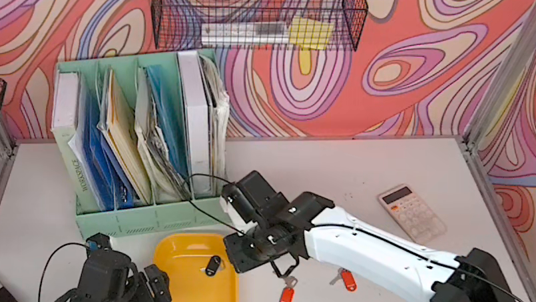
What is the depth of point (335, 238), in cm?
59.6
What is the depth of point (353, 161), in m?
1.240
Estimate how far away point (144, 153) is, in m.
0.954
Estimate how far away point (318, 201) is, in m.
0.656
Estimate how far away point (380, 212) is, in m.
1.084
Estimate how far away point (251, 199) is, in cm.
70.5
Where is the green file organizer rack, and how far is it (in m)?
(141, 139), 0.926 m
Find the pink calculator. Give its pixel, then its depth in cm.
(405, 203), 108.8 cm
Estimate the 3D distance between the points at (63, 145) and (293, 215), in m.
0.462
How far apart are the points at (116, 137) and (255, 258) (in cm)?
35.9
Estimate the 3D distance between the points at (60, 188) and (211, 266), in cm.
34.5
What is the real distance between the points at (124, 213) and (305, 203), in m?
0.448
